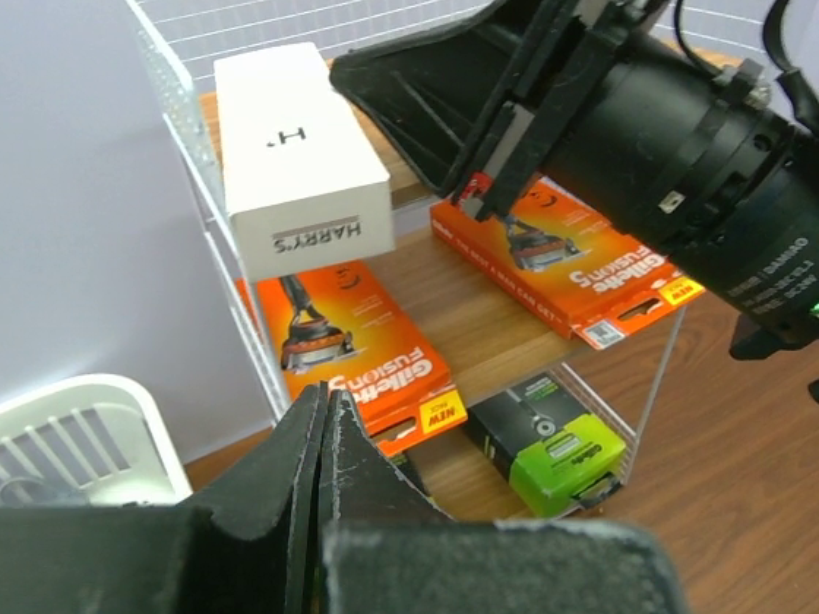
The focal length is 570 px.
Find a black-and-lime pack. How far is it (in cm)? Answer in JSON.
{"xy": [557, 453], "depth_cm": 53.2}
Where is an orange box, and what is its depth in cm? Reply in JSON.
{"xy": [345, 336], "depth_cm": 39.2}
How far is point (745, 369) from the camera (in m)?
0.659
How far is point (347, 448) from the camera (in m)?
0.102
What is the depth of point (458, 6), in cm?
41.6
